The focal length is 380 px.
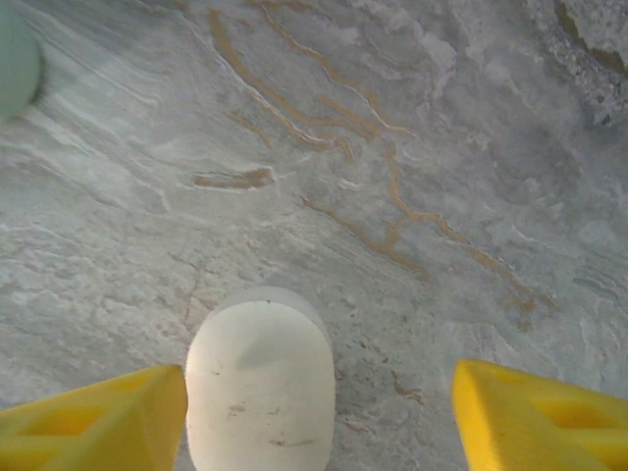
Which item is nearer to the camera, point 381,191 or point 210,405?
point 210,405

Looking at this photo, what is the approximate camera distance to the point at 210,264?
12.2cm

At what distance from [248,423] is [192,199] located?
0.067m

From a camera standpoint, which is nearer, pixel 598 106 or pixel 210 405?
pixel 210 405

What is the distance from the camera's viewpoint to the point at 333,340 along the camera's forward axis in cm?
12.6

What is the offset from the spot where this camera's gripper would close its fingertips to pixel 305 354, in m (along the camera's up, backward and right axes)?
(0.005, -0.005, -0.004)

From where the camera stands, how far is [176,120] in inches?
4.60

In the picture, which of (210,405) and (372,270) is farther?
(372,270)

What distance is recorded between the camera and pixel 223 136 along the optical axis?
118mm

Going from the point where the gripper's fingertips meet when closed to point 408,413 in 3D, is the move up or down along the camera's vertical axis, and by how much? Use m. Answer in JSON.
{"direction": "down", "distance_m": 0.025}

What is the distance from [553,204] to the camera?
0.123m

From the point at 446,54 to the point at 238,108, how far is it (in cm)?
6.6

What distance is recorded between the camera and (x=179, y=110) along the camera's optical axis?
0.117m

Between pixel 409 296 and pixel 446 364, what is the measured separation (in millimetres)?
27

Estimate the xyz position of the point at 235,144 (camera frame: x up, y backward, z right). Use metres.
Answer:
(0.028, -0.118, -0.025)

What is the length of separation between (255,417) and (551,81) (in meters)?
0.132

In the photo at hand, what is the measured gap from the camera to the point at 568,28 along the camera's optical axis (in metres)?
0.117

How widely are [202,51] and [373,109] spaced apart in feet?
0.179

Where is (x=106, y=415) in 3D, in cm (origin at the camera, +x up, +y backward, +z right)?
(-3.2, -6.7, -3.7)

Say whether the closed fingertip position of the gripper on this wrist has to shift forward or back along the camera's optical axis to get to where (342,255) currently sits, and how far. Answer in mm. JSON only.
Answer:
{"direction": "forward", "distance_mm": 30}

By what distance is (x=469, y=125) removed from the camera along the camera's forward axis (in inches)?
4.70

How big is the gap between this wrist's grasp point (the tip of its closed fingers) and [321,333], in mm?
12

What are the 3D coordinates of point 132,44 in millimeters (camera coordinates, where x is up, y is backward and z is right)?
(57, -114, -55)

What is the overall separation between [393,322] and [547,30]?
103mm

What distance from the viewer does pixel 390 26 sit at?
11.5cm
